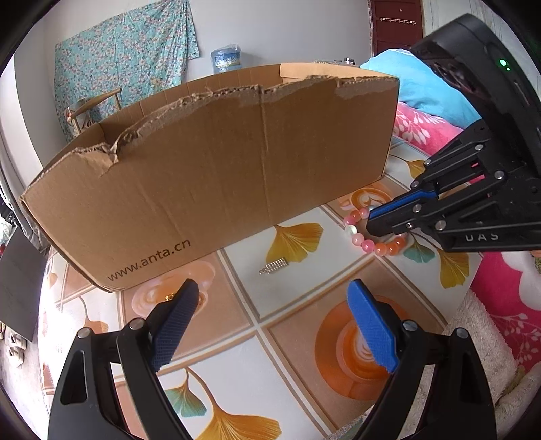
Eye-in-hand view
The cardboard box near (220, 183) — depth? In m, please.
~0.122 m
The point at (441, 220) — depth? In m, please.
~0.087 m
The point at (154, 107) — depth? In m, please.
~0.227 m
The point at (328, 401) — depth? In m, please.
~0.080 m
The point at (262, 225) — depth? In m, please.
~0.165 m
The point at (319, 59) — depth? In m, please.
~1.726 m
